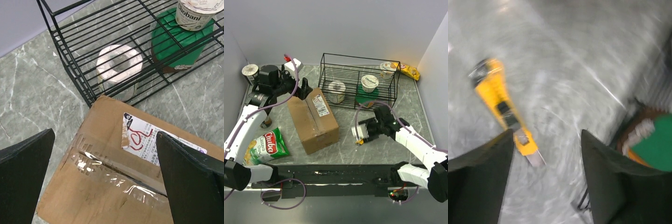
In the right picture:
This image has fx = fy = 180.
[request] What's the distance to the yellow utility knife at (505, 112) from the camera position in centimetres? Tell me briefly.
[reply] Roughly 20 cm from the viewpoint.
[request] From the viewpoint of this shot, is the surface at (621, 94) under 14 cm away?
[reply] No
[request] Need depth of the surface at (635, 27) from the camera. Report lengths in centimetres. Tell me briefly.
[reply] About 26 cm.
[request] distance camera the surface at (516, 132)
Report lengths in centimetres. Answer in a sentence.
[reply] I'd say 22 cm.
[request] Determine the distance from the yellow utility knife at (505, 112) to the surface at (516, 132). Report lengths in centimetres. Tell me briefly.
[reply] Close to 3 cm.
